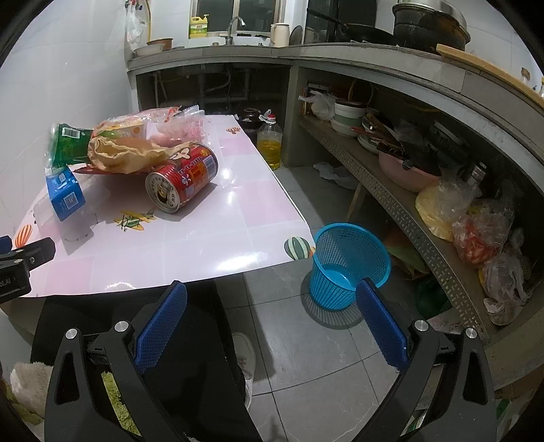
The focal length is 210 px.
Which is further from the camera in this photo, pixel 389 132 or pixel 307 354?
pixel 389 132

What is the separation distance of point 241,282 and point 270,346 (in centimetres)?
25.9

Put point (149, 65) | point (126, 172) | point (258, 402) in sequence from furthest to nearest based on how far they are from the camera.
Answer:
point (149, 65), point (258, 402), point (126, 172)

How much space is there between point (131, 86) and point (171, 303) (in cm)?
147.1

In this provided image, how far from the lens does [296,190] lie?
3.840 feet

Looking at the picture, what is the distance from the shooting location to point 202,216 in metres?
0.26

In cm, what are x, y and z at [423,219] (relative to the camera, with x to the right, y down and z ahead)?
(42.8, -1.6, 47.2)

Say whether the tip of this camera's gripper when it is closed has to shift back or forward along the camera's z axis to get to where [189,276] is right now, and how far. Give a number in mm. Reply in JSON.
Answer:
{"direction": "forward", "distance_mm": 69}

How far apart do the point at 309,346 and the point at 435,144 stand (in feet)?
2.93

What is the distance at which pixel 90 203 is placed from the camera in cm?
26.4

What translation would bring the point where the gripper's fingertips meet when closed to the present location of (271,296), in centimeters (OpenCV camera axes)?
(0.4, 21.4, 57.6)

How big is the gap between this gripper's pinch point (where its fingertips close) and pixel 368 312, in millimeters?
62

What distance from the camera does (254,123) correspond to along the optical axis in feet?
4.13

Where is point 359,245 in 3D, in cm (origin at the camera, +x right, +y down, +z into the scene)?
(31.7, 7.3, 69.2)

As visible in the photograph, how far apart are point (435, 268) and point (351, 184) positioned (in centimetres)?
85.4

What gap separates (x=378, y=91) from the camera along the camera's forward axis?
989 mm

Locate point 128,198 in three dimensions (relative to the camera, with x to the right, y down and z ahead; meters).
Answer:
(-0.227, -0.042, 0.281)

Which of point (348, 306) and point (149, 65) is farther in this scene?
point (149, 65)

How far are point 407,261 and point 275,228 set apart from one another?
0.67 m

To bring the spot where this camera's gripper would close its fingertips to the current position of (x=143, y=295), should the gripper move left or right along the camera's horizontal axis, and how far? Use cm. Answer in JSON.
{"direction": "left", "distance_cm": 13.2}

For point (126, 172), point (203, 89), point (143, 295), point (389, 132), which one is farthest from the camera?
point (203, 89)

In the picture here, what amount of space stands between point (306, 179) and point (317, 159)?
0.21 m

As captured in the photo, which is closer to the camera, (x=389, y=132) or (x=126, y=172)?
(x=126, y=172)

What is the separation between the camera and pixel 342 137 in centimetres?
86.5

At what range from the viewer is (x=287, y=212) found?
28.1 cm

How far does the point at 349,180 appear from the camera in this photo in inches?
46.57

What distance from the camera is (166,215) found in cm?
25.9
